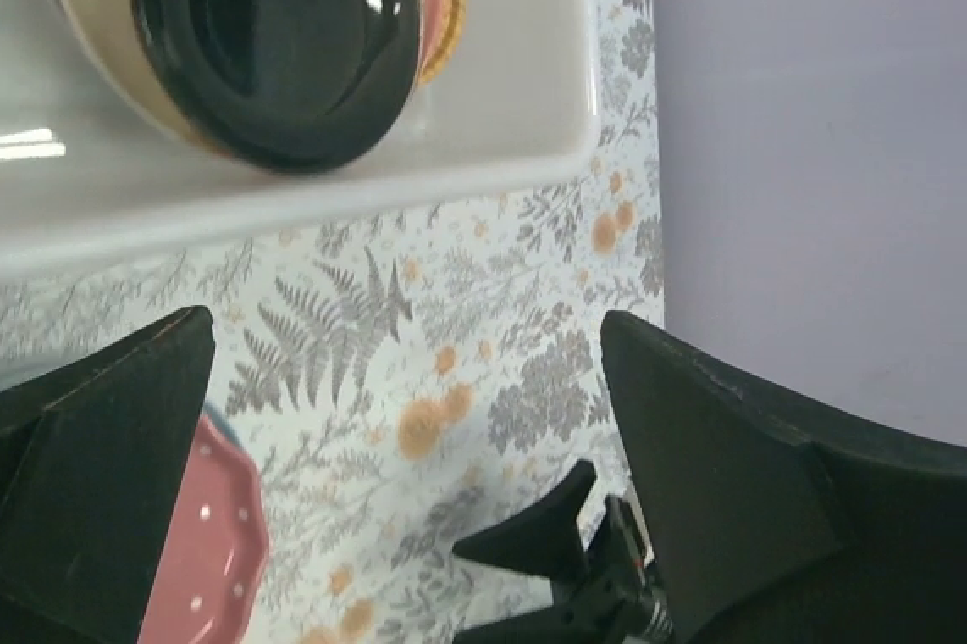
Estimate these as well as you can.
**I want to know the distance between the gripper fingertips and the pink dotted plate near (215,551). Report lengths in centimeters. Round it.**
The fingertips are 30 cm from the pink dotted plate near (215,551).

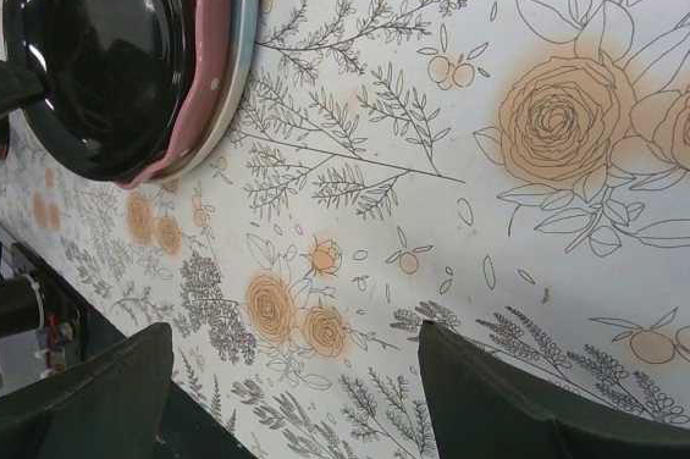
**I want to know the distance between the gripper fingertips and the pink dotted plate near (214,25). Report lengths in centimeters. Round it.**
The fingertips are 16 cm from the pink dotted plate near (214,25).

